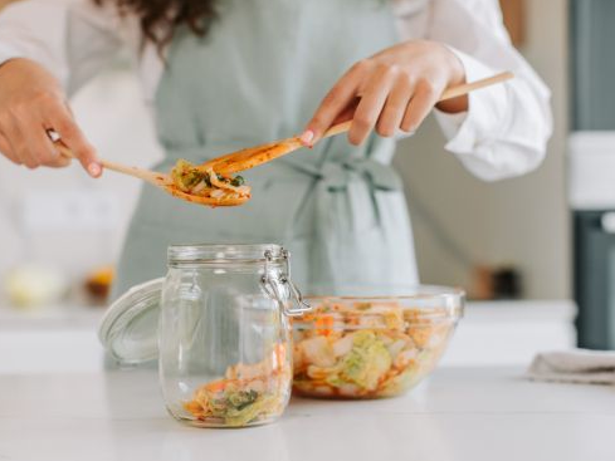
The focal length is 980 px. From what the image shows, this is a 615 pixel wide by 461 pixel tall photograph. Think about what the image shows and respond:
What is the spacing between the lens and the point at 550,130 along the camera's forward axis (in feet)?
4.09

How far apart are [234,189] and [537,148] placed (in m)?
0.49

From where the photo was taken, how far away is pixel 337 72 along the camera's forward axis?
4.23 feet

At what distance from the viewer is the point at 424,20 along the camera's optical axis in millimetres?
1336

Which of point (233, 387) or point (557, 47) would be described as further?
point (557, 47)

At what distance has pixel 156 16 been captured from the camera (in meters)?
1.29

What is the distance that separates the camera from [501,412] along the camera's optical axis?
2.70 ft

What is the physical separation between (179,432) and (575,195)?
1.70m

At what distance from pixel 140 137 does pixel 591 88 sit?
1.22 m

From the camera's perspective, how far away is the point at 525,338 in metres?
2.27

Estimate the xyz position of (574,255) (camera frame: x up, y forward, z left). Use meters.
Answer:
(-0.06, 2.28, -0.62)

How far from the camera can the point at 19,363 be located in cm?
219

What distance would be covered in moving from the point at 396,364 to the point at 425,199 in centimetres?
216

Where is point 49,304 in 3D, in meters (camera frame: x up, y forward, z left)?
(-0.20, 2.57, 0.68)

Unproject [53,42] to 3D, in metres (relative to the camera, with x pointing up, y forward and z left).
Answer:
(0.25, 1.31, 0.34)

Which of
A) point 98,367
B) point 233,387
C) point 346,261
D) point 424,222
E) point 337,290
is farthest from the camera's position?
point 424,222

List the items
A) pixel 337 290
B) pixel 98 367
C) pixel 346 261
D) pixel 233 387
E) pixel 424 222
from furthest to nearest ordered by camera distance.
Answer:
pixel 424 222 → pixel 98 367 → pixel 346 261 → pixel 337 290 → pixel 233 387

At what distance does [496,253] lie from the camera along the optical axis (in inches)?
109

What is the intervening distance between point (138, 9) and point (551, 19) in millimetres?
1377

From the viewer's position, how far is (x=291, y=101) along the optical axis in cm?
127

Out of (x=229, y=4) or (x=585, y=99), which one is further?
(x=585, y=99)

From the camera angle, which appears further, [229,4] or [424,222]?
[424,222]

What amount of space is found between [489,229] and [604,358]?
1852mm
